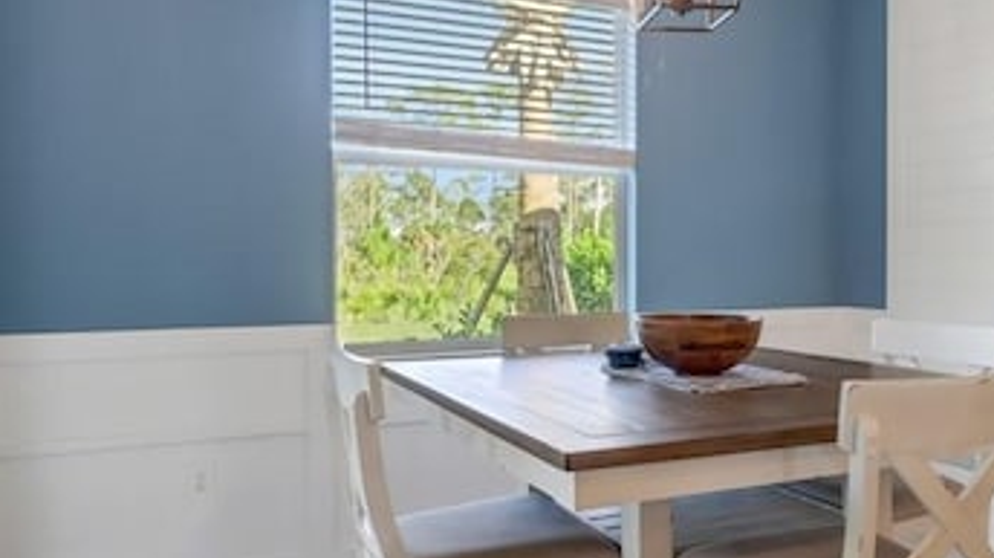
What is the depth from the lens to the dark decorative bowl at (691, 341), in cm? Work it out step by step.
Edges: (638, 336), (761, 336)
Real size across the line of sight ≈ 28.4 cm
Size in the image = 761 - 638 = 123 px
Focal length ≈ 900 px
Distance = focal length * real size / size in the image = 900 * 28.4 / 123 = 207.8 cm
